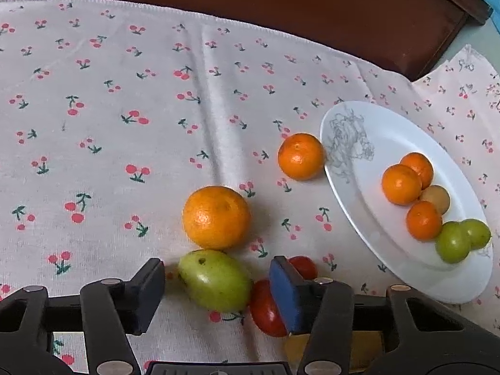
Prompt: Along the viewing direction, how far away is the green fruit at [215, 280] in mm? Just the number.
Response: 150

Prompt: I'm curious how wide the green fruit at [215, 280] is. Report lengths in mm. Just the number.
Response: 34

